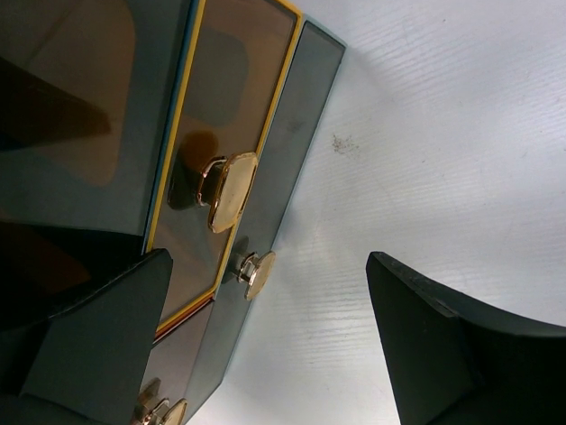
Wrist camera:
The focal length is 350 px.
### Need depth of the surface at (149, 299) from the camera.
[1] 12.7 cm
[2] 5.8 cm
[1]

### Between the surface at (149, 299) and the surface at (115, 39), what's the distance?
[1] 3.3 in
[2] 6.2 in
[1]

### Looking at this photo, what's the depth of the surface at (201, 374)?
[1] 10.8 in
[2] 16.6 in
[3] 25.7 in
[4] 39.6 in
[1]

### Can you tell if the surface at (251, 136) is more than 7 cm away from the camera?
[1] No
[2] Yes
[2]

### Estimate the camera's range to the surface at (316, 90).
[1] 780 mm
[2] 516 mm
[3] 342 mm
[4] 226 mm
[4]

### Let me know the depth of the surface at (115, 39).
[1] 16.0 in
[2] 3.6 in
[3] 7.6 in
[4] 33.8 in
[2]

